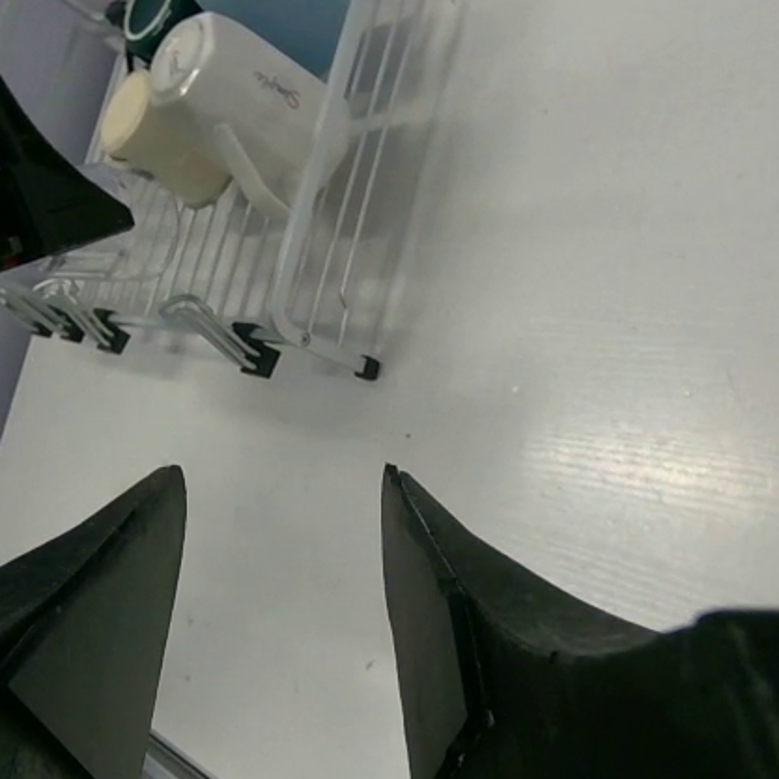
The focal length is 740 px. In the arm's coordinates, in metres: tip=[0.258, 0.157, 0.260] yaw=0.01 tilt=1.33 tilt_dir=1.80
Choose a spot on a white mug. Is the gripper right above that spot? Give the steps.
White mug: at (240, 98)
Going straight down, the gripper lands at: (687, 590)
Offset right in the picture ≈ -0.149 m
Offset up in the picture ≈ 0.273 m
Picture right, in the arm's axes = (cos(yaw), sin(yaw)) = (cos(0.01), sin(0.01)) = (1.000, 0.010)
Picture up, in the arm's axes = (-sin(yaw), cos(yaw)) = (-0.010, 1.000)
Move = offset right * picture right + offset up * picture up = -0.149 * (1.000, 0.010) + 0.273 * (-0.010, 1.000) = (-0.152, 0.272) m
Target = tip + move = (0.258, 0.157) + (-0.152, 0.272) = (0.106, 0.429) m
Length of the move = sqrt((-0.152)^2 + 0.272^2) = 0.312 m
Lined up (within 0.02 m)? 0.312 >= 0.02, so no
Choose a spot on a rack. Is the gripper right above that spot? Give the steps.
Rack: at (251, 284)
Going straight down, the gripper lands at: (687, 590)
Offset right in the picture ≈ -0.279 m
Offset up in the picture ≈ 0.257 m
Picture right, in the arm's axes = (cos(yaw), sin(yaw)) = (cos(0.01), sin(0.01)) = (1.000, 0.010)
Picture up, in the arm's axes = (-sin(yaw), cos(yaw)) = (-0.010, 1.000)
Move = offset right * picture right + offset up * picture up = -0.279 * (1.000, 0.010) + 0.257 * (-0.010, 1.000) = (-0.282, 0.254) m
Target = tip + move = (0.258, 0.157) + (-0.282, 0.254) = (-0.024, 0.411) m
Length of the move = sqrt((-0.282)^2 + 0.254^2) = 0.380 m
Lined up (within 0.02 m)? 0.380 >= 0.02, so no
